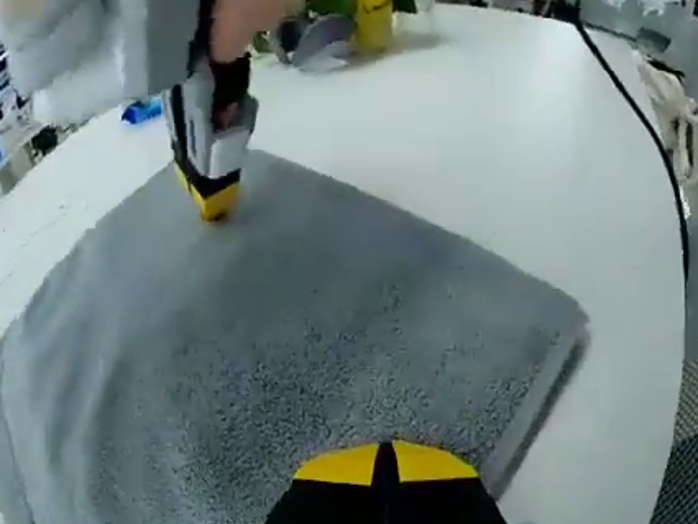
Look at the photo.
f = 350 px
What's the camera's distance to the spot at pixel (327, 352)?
About 5.5 inches from the camera.
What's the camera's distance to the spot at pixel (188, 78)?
About 4.5 inches from the camera.
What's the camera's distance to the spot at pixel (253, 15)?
About 4.1 inches from the camera.
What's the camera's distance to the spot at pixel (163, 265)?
About 7.9 inches from the camera.
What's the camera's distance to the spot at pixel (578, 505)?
About 3.3 inches from the camera.
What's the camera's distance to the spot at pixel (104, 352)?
About 6.4 inches from the camera.
